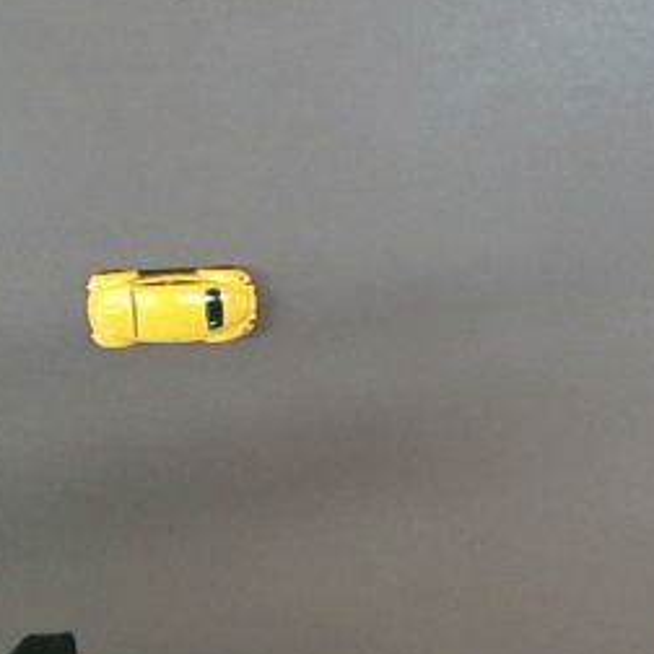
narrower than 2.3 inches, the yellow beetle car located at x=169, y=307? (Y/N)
Y

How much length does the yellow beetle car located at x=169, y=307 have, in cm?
In the real world, the longest dimension of the yellow beetle car located at x=169, y=307 is about 10.4 centimetres.

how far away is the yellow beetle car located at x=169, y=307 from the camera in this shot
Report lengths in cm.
The camera is separated from the yellow beetle car located at x=169, y=307 by 61.1 centimetres.

